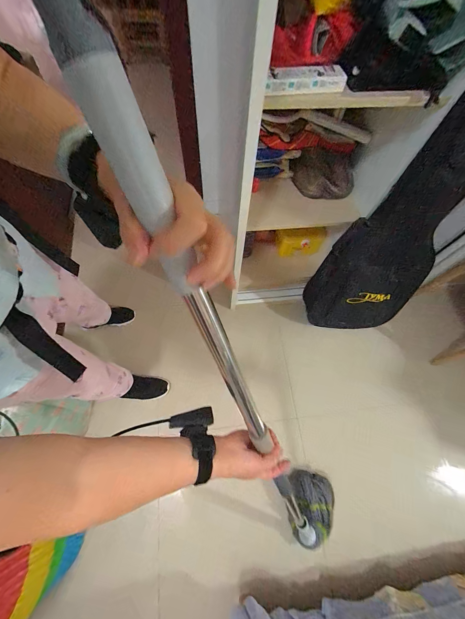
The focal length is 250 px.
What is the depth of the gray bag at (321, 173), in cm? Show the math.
Edges: (290, 177), (353, 177)
Actual size ≈ 24.6 cm
Size in pixels = 353 - 290 = 63 px
Depth = focal length * actual size / size in pixels = 250 * 24.6 / 63 = 97.6 cm
